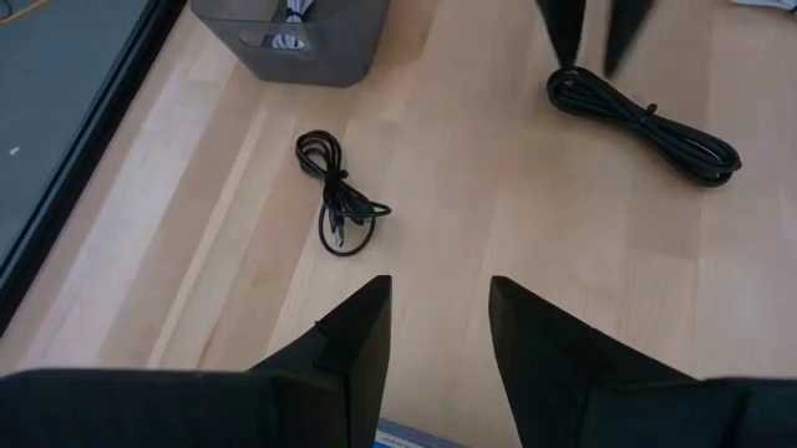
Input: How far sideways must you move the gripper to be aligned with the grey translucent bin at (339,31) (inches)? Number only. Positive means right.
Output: -2.5
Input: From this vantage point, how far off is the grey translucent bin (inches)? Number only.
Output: 12.9
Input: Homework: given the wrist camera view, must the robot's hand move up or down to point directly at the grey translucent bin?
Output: up
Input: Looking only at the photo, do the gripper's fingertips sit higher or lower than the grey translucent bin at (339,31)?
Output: lower
